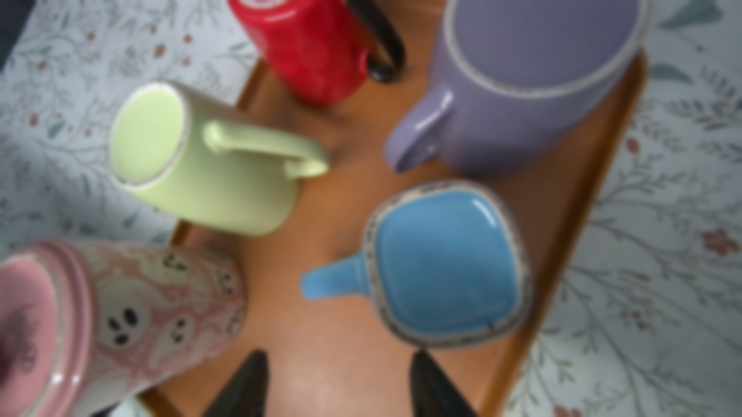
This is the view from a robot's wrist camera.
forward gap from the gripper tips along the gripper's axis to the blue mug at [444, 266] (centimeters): 1.2
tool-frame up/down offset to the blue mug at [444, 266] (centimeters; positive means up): 3.0
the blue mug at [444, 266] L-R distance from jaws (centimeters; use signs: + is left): -3.6
